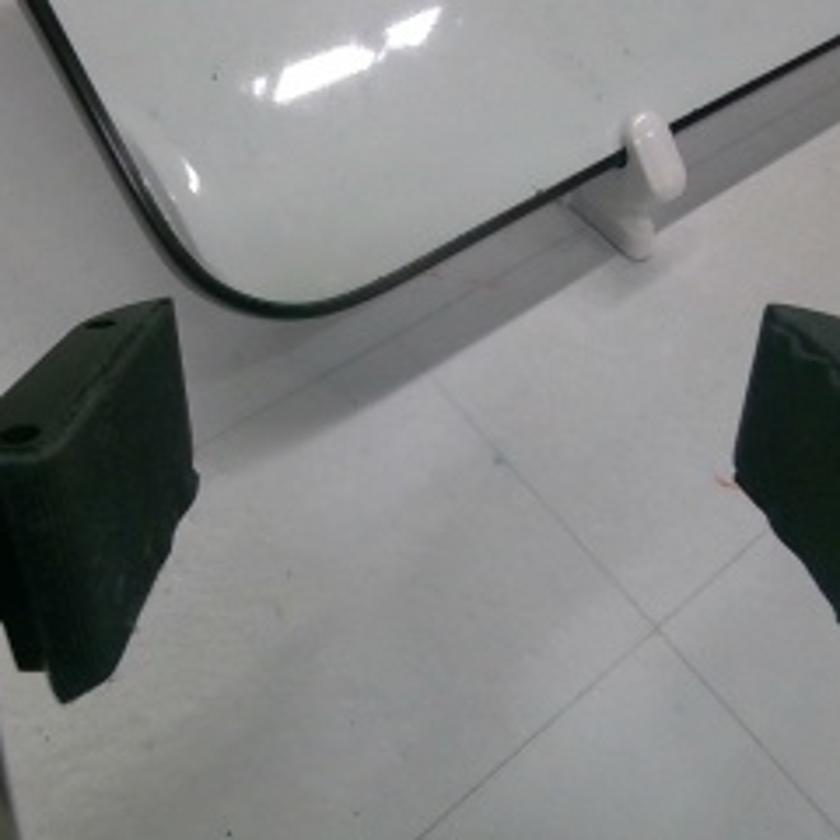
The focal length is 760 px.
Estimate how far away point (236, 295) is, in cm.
15.0
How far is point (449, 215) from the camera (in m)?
0.170
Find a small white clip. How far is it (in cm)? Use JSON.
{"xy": [638, 187], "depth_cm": 19.3}
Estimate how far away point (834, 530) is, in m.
0.088
